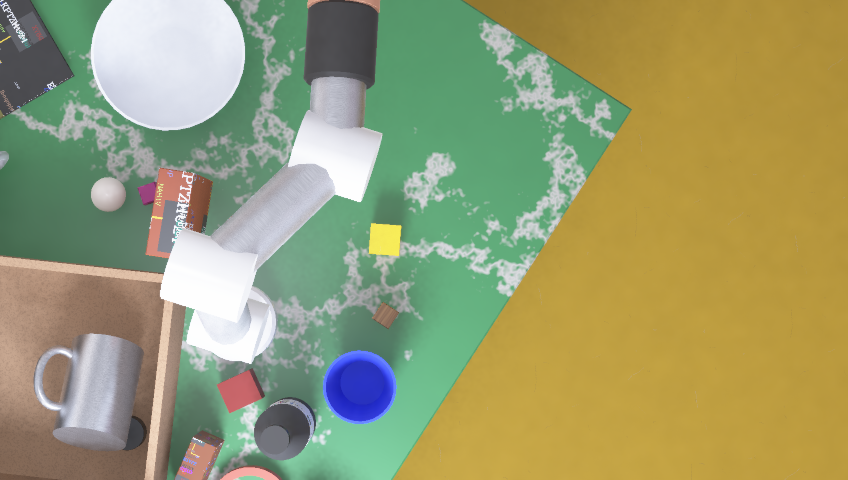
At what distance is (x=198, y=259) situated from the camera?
1.716 m

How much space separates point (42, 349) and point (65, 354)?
0.262ft

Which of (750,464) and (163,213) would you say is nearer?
(163,213)

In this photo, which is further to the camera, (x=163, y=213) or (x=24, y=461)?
(x=24, y=461)

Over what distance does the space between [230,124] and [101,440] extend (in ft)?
1.290

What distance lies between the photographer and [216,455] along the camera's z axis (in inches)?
85.50

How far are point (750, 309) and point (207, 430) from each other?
976 millimetres

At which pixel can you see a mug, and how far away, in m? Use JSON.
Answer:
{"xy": [94, 391], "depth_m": 2.098}

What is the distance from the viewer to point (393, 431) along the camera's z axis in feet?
7.223

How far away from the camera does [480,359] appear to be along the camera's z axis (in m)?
2.828

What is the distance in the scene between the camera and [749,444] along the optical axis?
2825 mm

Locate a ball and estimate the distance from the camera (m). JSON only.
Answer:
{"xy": [108, 194], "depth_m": 2.167}

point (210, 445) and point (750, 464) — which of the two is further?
point (750, 464)

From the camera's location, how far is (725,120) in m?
2.835

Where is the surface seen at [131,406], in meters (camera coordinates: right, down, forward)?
(-0.328, 0.187, 2.128)

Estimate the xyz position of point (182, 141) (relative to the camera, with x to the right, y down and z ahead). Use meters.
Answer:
(-0.281, -0.115, 2.208)

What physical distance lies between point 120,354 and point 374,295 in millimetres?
300

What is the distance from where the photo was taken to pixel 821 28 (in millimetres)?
2838

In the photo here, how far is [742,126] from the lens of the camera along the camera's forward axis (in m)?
2.835
